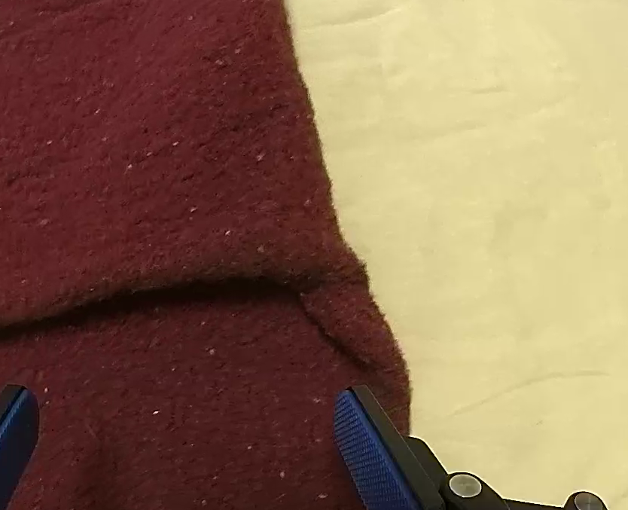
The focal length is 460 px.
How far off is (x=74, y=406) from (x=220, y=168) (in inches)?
3.93

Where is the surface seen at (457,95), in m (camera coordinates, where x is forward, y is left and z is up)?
(0.211, -0.073, 0.076)

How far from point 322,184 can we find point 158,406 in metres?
0.098

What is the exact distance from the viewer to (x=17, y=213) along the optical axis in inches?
5.90

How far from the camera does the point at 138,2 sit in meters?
0.182

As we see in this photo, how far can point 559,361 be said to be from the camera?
0.598ft

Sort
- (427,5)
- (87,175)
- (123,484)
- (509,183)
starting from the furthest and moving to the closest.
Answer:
(427,5), (509,183), (87,175), (123,484)

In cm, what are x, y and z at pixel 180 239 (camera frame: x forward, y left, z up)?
(15.5, 4.5, 0.5)

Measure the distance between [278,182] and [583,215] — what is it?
155mm

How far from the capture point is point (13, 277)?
0.470 ft

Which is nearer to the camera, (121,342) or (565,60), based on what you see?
(121,342)

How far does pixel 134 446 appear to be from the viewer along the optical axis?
0.141 meters

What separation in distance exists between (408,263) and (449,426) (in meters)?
0.065

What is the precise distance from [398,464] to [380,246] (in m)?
0.105

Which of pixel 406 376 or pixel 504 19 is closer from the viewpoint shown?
pixel 406 376

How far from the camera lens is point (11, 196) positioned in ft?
0.495

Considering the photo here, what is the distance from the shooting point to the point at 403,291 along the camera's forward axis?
0.588 ft

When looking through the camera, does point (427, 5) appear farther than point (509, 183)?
Yes

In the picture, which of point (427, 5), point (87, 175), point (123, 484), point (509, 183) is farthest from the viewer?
point (427, 5)

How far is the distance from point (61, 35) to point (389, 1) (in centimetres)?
16.8

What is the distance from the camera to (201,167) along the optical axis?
0.160 meters

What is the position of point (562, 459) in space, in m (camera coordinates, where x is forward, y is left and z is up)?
(0.171, -0.116, -0.085)

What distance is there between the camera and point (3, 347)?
0.142 meters
